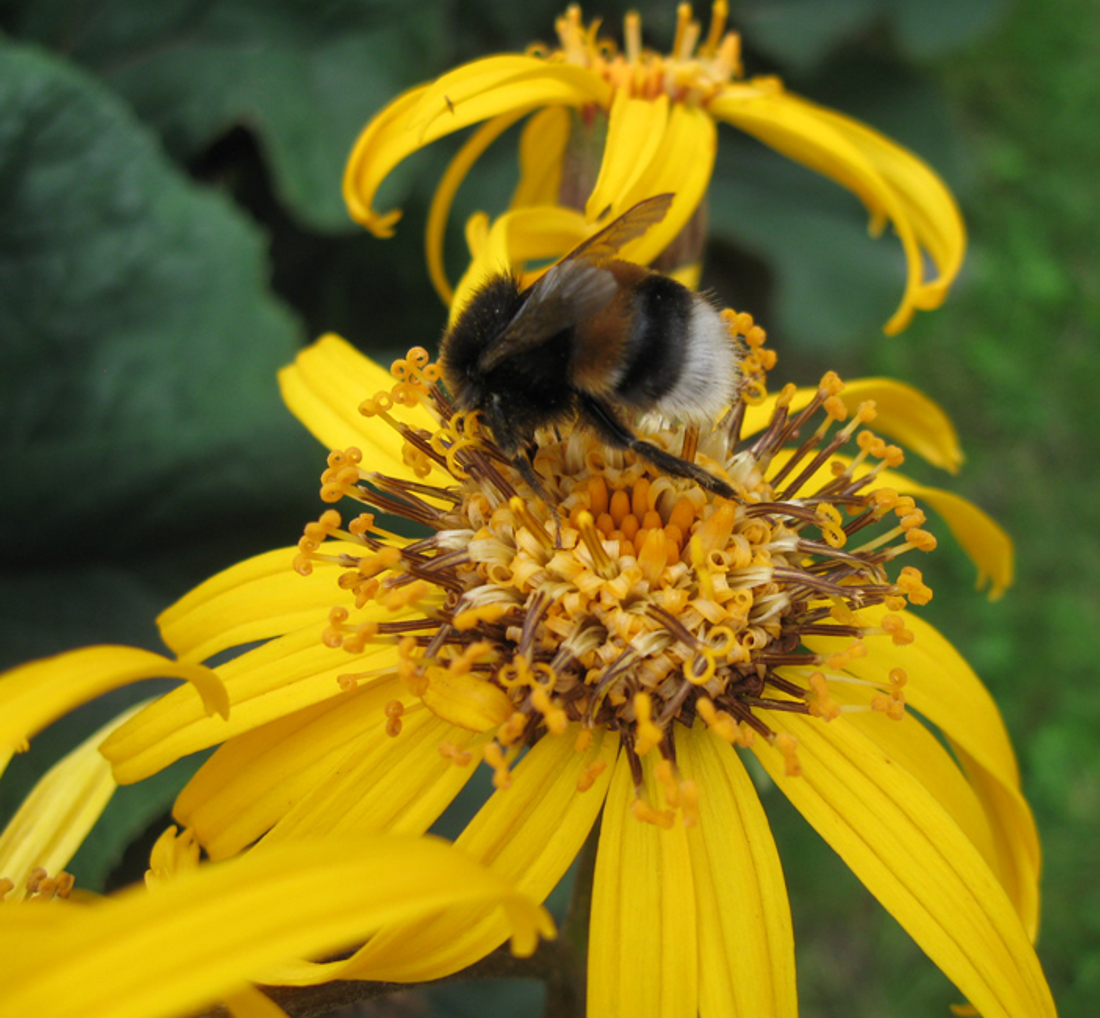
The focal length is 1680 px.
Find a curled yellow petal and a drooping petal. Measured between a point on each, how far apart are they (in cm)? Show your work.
Curled yellow petal: pixel (456, 113), depth ≈ 9.5 cm
Drooping petal: pixel (511, 854), depth ≈ 8.2 cm
Gap in the image plane ≈ 3.9 cm
Depth gap = 9.5 - 8.2 = 1.3 cm
Total distance = √(gap in the image plane² + depth gap²) = √(3.9² + 1.3²) = 4.1 cm
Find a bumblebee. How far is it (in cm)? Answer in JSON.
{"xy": [593, 351], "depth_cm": 8.5}
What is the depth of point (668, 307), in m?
0.09
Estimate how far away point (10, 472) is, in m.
0.13
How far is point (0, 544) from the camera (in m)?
0.13
